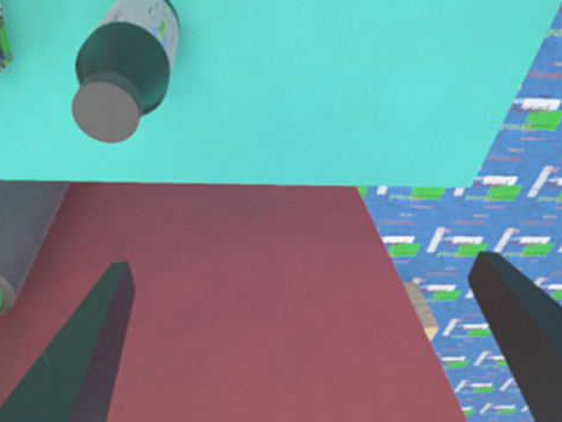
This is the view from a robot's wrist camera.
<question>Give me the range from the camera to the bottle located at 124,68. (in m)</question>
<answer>0.191</answer>
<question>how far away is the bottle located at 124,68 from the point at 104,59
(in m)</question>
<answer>0.011</answer>
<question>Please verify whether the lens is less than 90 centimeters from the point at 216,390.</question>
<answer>yes</answer>
